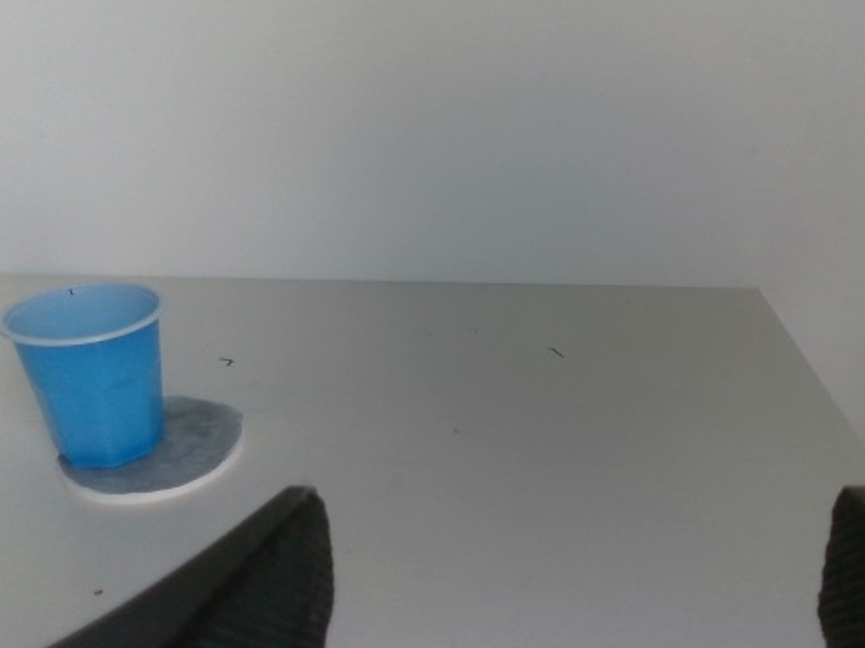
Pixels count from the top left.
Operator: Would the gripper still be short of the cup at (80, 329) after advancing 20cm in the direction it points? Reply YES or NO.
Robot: YES
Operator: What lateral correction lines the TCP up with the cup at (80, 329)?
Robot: left by 23.4cm
